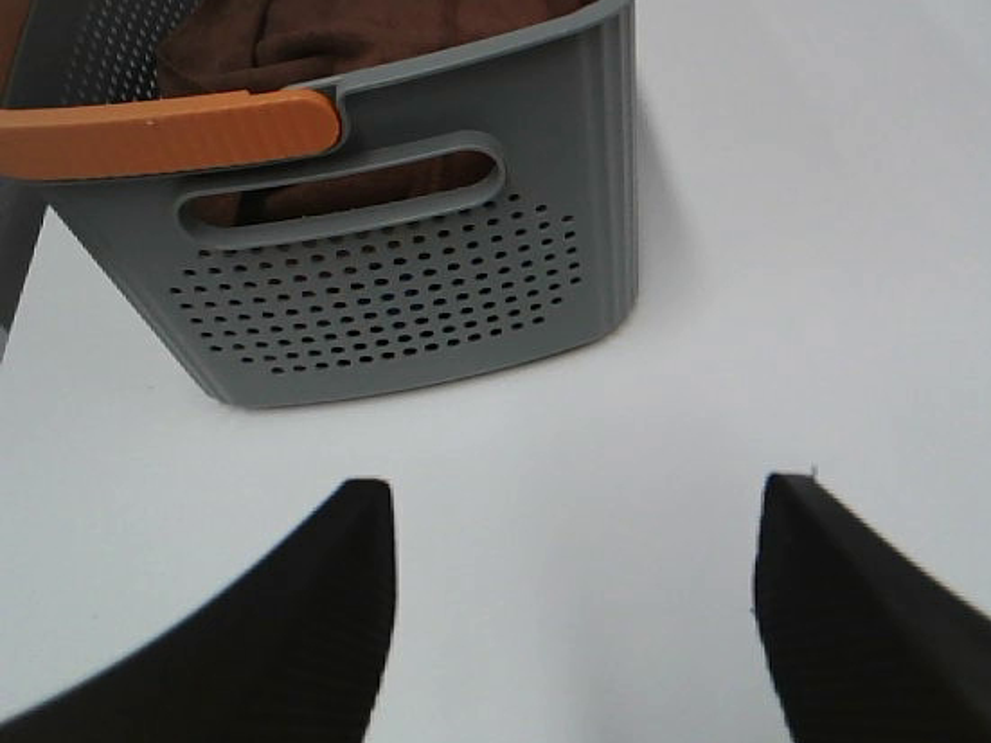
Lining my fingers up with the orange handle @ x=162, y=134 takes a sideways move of 13.0 centimetres left.
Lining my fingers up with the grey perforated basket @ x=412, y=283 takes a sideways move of 6.4 centimetres left.
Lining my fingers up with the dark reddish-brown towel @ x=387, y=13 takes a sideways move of 8.6 centimetres left.
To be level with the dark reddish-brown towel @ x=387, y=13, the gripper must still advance 36.1 centimetres.
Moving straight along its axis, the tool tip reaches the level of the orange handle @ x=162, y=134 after 19.2 centimetres.
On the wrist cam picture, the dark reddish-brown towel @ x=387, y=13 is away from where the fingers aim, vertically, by 5.1 centimetres up.
